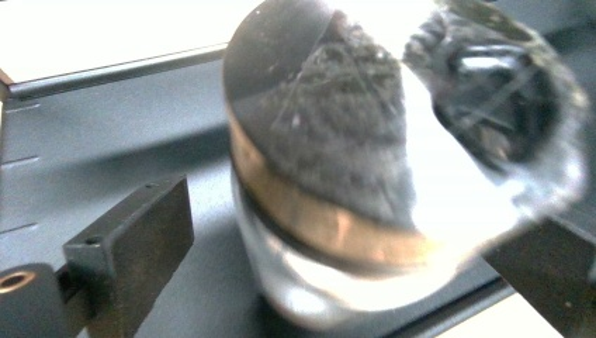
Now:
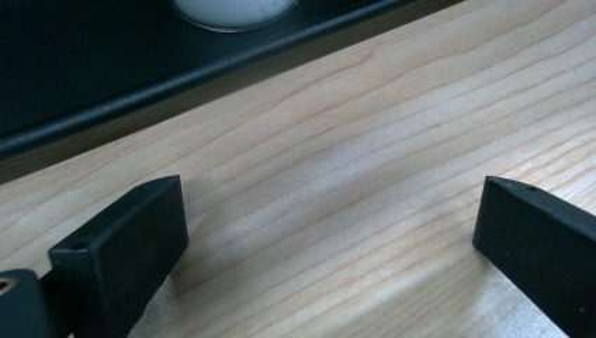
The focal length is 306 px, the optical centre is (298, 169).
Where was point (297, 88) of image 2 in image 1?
out of view
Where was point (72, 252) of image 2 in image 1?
on the gripper
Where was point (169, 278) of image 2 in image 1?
on the gripper
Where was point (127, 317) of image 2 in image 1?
on the gripper
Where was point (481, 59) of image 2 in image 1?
out of view
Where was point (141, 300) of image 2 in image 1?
on the gripper
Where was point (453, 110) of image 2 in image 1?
out of view
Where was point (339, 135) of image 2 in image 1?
out of view
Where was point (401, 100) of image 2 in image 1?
out of view
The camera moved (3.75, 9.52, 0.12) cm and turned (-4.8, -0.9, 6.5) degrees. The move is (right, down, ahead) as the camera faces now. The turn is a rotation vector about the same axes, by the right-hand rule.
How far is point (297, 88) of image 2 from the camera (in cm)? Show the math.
Same point in image 1: out of view, so can't triangulate
Depth ≈ 10.2 cm
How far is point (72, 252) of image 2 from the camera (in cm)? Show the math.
Same point in image 1: it moves with the camera, so can't triangulate
Depth ≈ 4.6 cm
